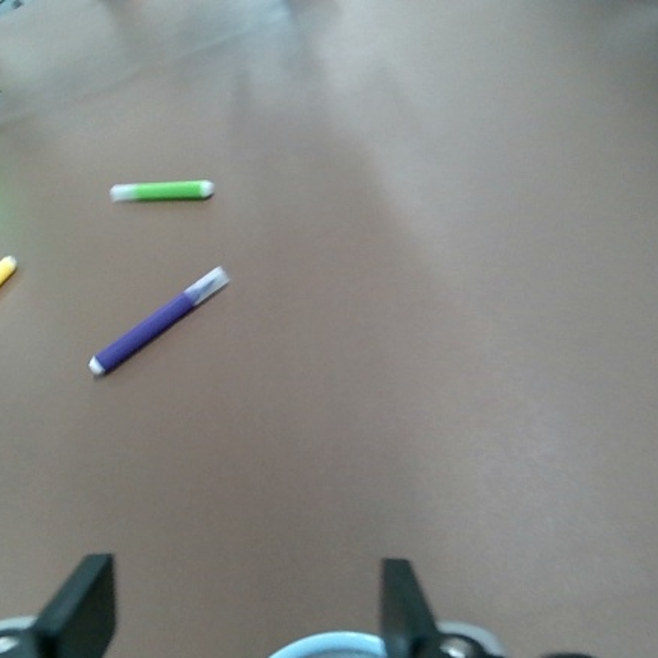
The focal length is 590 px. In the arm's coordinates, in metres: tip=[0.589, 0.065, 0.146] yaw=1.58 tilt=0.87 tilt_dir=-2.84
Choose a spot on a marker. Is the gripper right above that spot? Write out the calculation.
Marker: at (207, 285)
Going straight down, the gripper lands at: (303, 628)
Offset right in the picture ≈ -0.105 m
Offset up in the picture ≈ 0.310 m
Picture right, in the arm's axes = (cos(yaw), sin(yaw)) = (cos(1.58), sin(1.58)) = (-0.009, 1.000)
Picture up, in the arm's axes = (-sin(yaw), cos(yaw)) = (-1.000, -0.009)
Move = offset right × picture right + offset up × picture up = -0.105 × (-0.009, 1.000) + 0.310 × (-1.000, -0.009) = (-0.309, -0.108) m
New position = tip + move = (0.589, 0.065) + (-0.309, -0.108) = (0.280, -0.043) m
Distance to move = √((-0.309)² + (-0.108)²) = 0.327 m
Lined up (within 0.02 m)? 0.327 ≥ 0.02, so no
